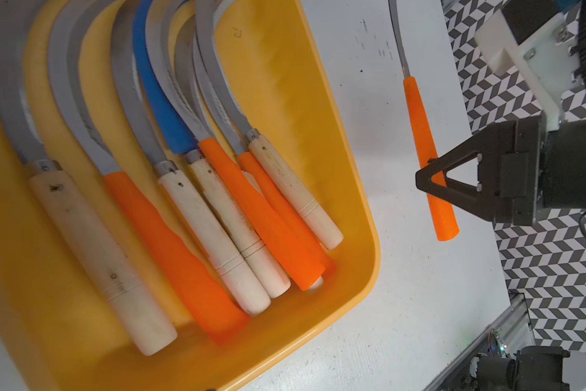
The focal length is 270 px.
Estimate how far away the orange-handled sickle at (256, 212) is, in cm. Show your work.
Physical size: about 14.7 cm
Endpoints: (198, 144), (315, 281)
Size in the image = sqrt((315 - 198)^2 + (281 - 144)^2) = 180 px
Distance from the camera = focal length * physical size / size in the image = 270 * 14.7 / 180 = 22.1 cm
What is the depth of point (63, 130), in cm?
19.3
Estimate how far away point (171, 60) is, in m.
0.24
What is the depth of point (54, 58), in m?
0.19
